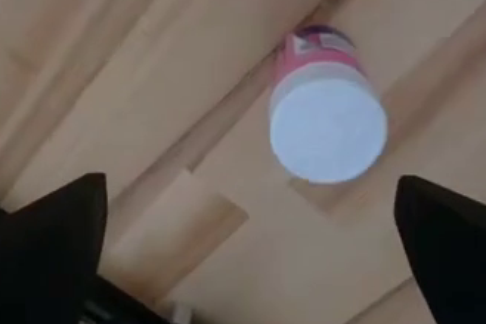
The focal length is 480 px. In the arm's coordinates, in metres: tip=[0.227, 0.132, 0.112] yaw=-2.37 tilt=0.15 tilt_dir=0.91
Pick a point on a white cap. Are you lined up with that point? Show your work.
White cap: at (327, 113)
Going straight down, the gripper lands at: (272, 122)
Offset right in the picture ≈ 0.016 m
Offset up in the picture ≈ 0.004 m
Picture right, in the arm's axes = (cos(yaw), sin(yaw)) = (cos(-2.37), sin(-2.37)) = (-0.717, -0.697)
Picture up, in the arm's axes = (-sin(yaw), cos(yaw)) = (0.697, -0.717)
Move = offset right × picture right + offset up × picture up = 0.016 × (-0.717, -0.697) + 0.004 × (0.697, -0.717) = (-0.009, -0.014) m
Target = tip + move = (0.227, 0.132) + (-0.009, -0.014) = (0.218, 0.118) m
Distance to move = √((-0.009)² + (-0.014)²) = 0.017 m
Lined up (within 0.02 m)? 0.017 < 0.02, so yes
